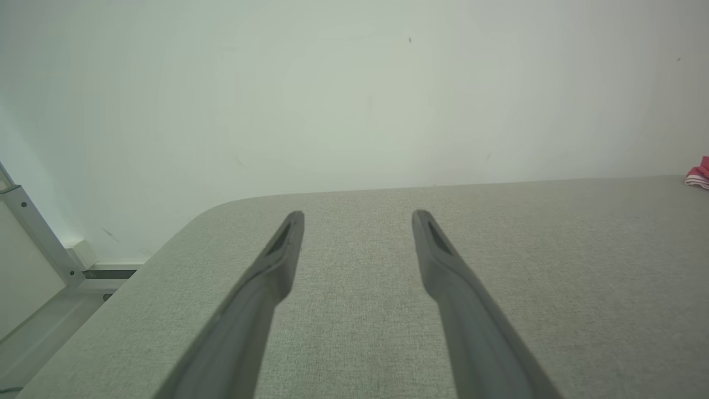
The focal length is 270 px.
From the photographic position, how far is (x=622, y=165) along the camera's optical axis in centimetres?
61.9

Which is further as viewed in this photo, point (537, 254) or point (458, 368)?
point (537, 254)

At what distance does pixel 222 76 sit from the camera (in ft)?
1.863

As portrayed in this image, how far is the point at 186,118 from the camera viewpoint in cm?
61.1

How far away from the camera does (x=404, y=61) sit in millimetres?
542

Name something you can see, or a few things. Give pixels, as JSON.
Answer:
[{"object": "pale metal bar", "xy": [36, 230]}]

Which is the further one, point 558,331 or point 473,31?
point 473,31

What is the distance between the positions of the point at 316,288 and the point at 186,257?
0.686 ft

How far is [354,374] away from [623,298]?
25.6 cm

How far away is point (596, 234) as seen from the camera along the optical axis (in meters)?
0.317

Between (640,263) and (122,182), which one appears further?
(122,182)

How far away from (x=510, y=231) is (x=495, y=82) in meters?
0.378

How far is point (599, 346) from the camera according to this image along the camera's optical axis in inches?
8.09

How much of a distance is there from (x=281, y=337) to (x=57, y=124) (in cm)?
85.1

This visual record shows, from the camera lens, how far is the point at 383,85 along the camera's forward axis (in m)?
0.564

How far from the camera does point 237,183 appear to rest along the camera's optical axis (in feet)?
2.225

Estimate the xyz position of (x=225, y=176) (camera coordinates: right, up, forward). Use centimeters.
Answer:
(-32.4, 8.5, 67.1)

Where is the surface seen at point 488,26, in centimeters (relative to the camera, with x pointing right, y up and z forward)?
(25.9, 35.6, 50.7)
